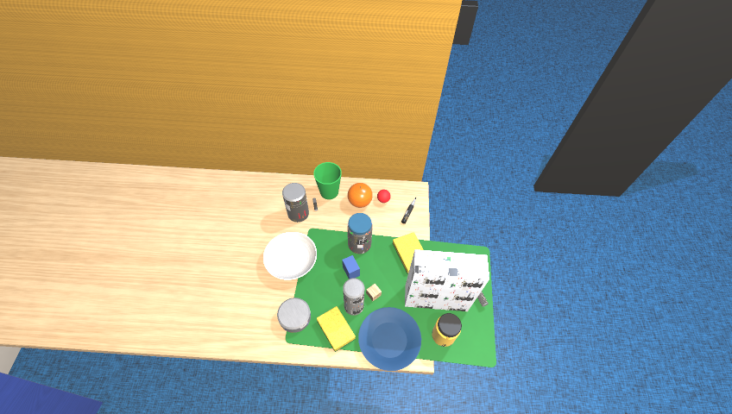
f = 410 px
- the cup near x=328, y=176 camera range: 51.6 inches
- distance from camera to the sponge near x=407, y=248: 46.9 inches
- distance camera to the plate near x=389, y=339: 42.1 inches
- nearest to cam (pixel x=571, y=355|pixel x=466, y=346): pixel x=466, y=346
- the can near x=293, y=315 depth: 42.0 inches
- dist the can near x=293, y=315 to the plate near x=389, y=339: 10.1 inches
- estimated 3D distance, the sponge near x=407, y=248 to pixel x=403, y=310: 7.2 inches
